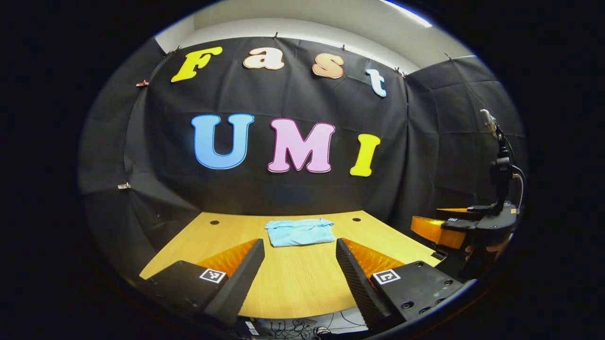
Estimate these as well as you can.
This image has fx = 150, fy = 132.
camera depth of point x=339, y=165 - 34.7 in
point x=304, y=72 camera distance - 28.3 in
camera range to point x=416, y=133 - 35.0 in
